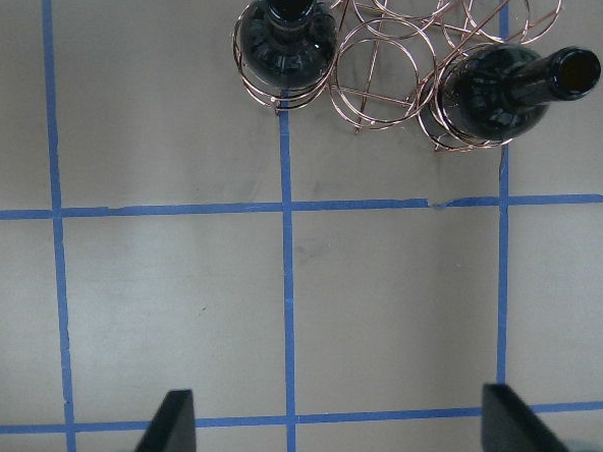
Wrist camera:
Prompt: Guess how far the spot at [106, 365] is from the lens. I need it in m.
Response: Close to 0.516m.

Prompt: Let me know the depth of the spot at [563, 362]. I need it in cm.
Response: 53.2cm, roughly.

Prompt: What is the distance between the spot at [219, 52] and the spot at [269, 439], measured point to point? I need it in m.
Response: About 0.425m apart.

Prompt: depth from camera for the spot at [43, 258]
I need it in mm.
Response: I'd say 503mm.

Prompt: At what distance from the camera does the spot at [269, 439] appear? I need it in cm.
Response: 53.0cm.

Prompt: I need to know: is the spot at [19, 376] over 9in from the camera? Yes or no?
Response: yes

